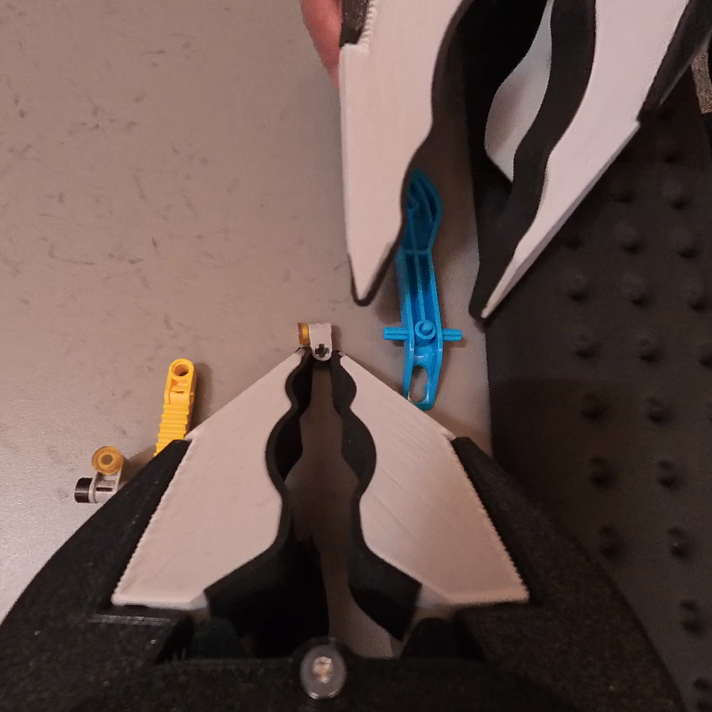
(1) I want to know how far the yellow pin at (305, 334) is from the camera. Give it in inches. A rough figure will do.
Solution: 6 inches
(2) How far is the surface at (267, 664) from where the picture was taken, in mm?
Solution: 49 millimeters
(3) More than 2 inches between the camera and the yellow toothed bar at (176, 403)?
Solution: yep
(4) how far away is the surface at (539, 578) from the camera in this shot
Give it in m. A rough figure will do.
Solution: 0.07 meters
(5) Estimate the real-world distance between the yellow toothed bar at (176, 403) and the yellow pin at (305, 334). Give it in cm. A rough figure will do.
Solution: 5 centimeters
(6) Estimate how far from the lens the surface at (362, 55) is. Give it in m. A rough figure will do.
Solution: 0.10 meters
